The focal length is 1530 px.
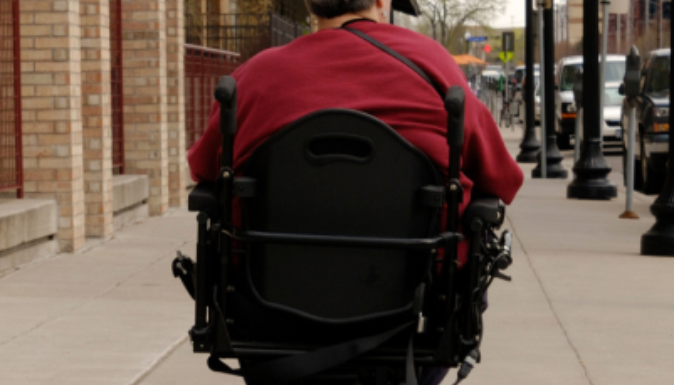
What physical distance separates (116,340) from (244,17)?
69.8 ft

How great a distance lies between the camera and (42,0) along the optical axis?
11.8 m

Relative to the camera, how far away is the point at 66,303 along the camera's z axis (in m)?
9.24

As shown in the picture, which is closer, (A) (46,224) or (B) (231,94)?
(B) (231,94)

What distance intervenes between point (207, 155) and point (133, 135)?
1216 cm

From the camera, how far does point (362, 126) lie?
309cm

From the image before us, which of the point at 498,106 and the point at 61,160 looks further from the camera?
the point at 498,106

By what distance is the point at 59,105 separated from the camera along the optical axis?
11.8m

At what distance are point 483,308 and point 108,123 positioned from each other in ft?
33.4

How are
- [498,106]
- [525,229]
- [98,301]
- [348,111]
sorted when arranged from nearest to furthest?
1. [348,111]
2. [98,301]
3. [525,229]
4. [498,106]

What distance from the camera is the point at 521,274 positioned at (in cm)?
1102

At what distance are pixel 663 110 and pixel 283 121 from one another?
17.1m

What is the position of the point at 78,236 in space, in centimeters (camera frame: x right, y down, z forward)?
(-207, 35, 1215)

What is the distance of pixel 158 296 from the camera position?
9.56 metres

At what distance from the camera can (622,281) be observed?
1059cm

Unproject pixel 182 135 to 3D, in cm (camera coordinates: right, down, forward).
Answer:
(-169, -62, 1664)

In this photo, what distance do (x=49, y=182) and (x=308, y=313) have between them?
8946 millimetres

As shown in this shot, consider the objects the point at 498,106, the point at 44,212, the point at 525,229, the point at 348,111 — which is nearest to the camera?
the point at 348,111

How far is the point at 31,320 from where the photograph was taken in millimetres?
8501

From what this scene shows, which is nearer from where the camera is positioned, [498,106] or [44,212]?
[44,212]

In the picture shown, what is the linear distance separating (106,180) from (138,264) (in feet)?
6.35

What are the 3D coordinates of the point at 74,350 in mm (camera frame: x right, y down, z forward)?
(-1290, 778, 7479)

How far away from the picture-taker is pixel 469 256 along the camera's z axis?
3235mm
